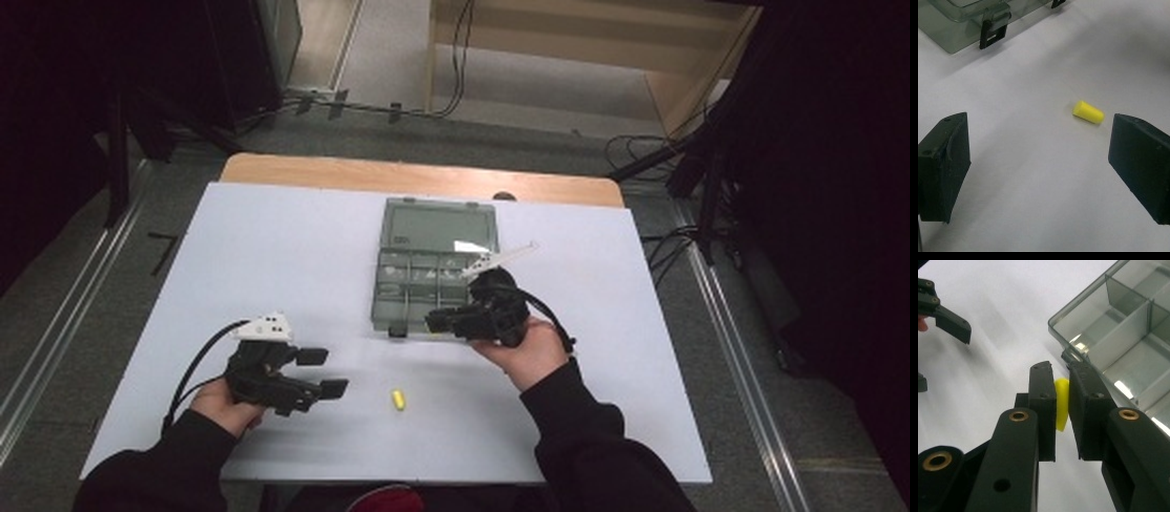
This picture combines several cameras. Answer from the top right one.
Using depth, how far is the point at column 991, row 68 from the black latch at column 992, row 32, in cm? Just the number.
2.7

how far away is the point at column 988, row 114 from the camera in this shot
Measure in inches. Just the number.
6.1

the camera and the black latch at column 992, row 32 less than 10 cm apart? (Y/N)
N

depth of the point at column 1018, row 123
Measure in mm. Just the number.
162

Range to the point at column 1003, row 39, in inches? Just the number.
7.8

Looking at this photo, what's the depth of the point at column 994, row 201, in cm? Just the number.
12.8

